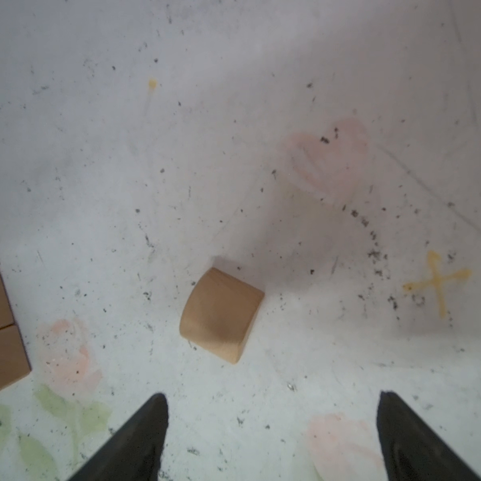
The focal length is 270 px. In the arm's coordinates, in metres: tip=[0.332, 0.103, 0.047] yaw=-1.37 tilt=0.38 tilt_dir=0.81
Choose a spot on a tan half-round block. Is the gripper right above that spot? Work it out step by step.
Tan half-round block: at (223, 301)
Going straight down, the gripper lands at: (287, 354)
Gap right in the picture ~ -0.027 m
Gap up in the picture ~ 0.028 m
Picture right, in the arm's axes = (cos(yaw), sin(yaw)) = (cos(-1.37), sin(-1.37)) = (0.199, -0.980)
Picture up, in the arm's axes = (-sin(yaw), cos(yaw)) = (0.980, 0.199)
Move = gap right * picture right + gap up * picture up = -0.027 * (0.199, -0.980) + 0.028 * (0.980, 0.199) = (0.022, 0.032) m
New position = tip + move = (0.332, 0.103) + (0.022, 0.032) = (0.354, 0.135) m
Distance to move = sqrt(0.022**2 + 0.032**2) = 0.039 m
Lined up (within 0.02 m)? 0.039 >= 0.02, so no
